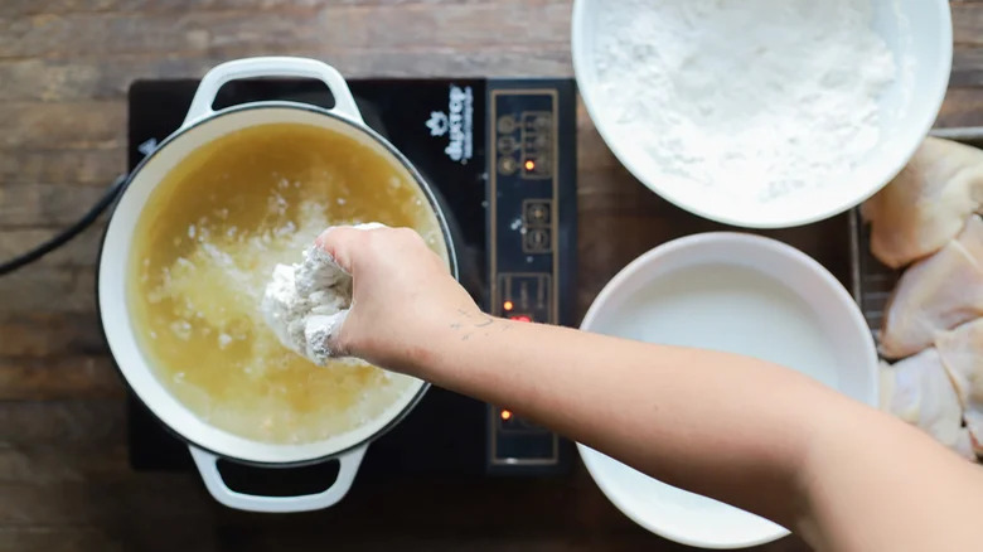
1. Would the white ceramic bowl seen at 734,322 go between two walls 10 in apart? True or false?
true
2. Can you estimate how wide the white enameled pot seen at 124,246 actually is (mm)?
I'd put it at 246 mm.
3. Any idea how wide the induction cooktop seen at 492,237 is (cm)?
Best guess: 28.5 cm.
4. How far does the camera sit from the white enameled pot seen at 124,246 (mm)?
794 mm or so.
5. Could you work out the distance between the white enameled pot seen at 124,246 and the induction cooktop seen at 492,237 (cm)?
Straight line: 25.6 cm.
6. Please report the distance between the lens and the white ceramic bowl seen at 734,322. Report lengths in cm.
Looks like 84.7 cm.
